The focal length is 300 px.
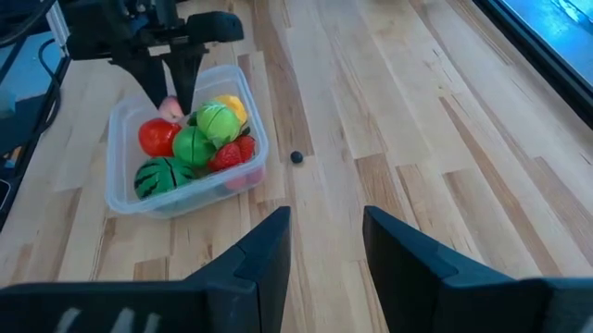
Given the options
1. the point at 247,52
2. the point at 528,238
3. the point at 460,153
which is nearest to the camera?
the point at 528,238

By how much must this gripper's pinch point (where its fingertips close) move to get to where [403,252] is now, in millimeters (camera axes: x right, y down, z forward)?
(14, 2, -37)

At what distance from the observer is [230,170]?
30.6 cm

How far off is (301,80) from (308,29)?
0.439ft

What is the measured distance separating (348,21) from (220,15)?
0.31 m

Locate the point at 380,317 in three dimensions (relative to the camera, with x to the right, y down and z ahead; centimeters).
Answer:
(7.3, 13.8, 27.7)

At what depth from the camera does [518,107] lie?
390mm

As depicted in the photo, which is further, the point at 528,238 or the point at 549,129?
the point at 549,129

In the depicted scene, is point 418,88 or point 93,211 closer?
point 93,211

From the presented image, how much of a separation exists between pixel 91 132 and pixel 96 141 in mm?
25

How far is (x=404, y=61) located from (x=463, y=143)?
16.7 centimetres

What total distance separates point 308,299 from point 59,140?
1.459ft

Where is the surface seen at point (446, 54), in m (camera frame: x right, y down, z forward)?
(0.222, -0.176, 0.459)

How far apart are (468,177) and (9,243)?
0.56 m

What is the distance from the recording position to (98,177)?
1.335 ft

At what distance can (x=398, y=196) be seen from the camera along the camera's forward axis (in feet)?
1.12

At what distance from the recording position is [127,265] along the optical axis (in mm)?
334

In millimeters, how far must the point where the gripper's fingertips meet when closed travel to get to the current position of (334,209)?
235

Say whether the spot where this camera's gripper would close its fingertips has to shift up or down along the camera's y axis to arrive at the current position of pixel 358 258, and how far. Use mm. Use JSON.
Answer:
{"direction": "down", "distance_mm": 74}

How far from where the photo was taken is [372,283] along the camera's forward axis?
0.963ft

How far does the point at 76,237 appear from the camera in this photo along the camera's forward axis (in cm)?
36.1

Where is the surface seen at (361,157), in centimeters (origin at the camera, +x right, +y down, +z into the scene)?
(7.5, -1.4, 37.5)

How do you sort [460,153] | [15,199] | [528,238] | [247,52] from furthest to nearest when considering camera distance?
[247,52] → [15,199] → [460,153] → [528,238]

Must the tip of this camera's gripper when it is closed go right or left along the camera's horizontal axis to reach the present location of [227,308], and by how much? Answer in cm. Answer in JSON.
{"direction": "left", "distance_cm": 2.1}

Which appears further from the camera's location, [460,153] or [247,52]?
[247,52]

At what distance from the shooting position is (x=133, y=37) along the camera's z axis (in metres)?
0.29

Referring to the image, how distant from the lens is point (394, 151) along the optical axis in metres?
0.38
